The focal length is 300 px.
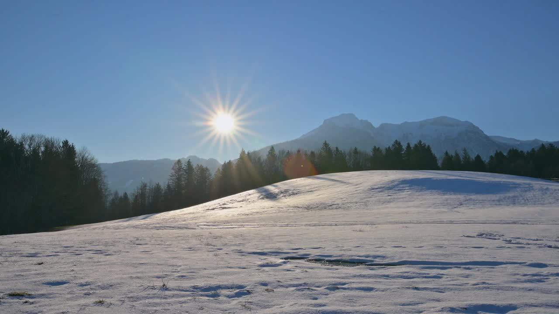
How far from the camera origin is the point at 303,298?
226 inches

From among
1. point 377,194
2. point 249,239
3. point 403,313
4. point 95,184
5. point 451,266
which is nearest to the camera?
point 403,313

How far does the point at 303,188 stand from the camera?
4662cm

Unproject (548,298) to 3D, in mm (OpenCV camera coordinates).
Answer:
(5105, 2691, 5641)

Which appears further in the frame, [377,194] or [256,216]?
[377,194]

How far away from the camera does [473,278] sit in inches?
281

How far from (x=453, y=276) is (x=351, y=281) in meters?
2.65

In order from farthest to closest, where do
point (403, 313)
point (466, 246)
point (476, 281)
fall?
point (466, 246) → point (476, 281) → point (403, 313)

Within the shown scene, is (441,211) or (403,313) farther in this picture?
(441,211)

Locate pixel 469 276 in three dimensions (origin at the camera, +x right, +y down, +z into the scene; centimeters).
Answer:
(467, 293, 730)

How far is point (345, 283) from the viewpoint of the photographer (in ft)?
22.1

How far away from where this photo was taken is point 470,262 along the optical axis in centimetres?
870

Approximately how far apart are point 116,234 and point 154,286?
1415cm

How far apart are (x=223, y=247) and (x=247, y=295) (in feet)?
21.3

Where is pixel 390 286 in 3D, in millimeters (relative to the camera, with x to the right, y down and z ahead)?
(2400, 2806, 6414)

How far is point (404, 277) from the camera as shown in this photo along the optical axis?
7.25 meters

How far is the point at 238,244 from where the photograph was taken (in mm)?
13047

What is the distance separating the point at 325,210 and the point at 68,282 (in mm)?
24700

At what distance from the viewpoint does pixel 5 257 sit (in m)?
10.2

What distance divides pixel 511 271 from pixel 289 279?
5.83 meters

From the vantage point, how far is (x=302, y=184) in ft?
163

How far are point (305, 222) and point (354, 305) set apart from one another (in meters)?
17.1

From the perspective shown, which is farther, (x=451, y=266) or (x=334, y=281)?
(x=451, y=266)
